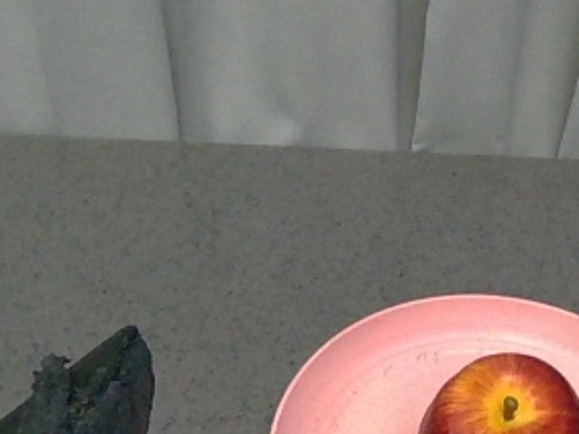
**Question:** Looking at this photo, what's the depth of pixel 37,231? In centimeters, please.
**Answer:** That's 61.5cm.

**Question:** I need to know: is pixel 400,115 nearer the camera than pixel 504,363 is? Write 1 for yes and 0 for no.
**Answer:** 0

**Question:** distance camera pixel 286,137
In centimeters, please.
**Answer:** About 71.1cm from the camera.

**Question:** Which one is closer up, pixel 404,404 or pixel 374,170?
**Answer:** It's pixel 404,404.

